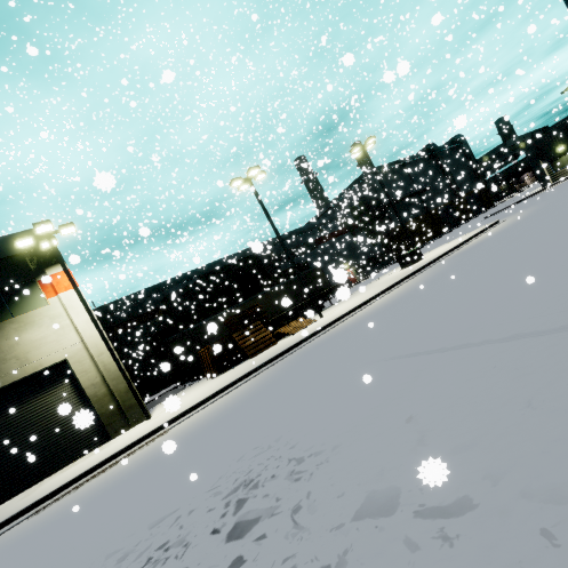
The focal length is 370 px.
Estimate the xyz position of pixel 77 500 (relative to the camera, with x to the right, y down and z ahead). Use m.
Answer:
(-5.43, 5.73, 9.60)

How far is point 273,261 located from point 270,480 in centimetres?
3627

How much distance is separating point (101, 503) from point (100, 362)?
11.7 metres

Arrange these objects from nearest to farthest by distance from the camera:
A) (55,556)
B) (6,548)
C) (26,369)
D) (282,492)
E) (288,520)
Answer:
1. (288,520)
2. (282,492)
3. (55,556)
4. (6,548)
5. (26,369)

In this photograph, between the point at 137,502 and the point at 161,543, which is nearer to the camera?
the point at 161,543

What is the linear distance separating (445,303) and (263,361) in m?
8.49

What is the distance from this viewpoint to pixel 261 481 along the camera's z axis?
466 centimetres

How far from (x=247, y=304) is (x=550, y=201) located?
22127mm

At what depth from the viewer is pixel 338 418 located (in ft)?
17.6

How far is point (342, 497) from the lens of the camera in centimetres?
333

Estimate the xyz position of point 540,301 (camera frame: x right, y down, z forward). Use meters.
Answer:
(4.24, 0.29, 5.78)

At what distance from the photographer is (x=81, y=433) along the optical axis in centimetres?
1774

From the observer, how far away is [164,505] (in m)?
5.71

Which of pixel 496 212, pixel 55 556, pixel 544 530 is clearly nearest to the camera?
pixel 544 530

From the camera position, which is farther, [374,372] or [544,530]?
[374,372]

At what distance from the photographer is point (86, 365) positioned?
18.4m

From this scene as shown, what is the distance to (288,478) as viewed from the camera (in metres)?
4.32

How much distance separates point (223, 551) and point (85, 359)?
57.7 ft

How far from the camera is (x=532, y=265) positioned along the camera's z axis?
8470 mm

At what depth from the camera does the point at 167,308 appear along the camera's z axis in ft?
120

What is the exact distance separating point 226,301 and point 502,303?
29.3 metres

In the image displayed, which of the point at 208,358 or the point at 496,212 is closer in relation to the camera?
the point at 208,358

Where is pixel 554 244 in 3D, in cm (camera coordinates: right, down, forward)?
(733, -106, 952)
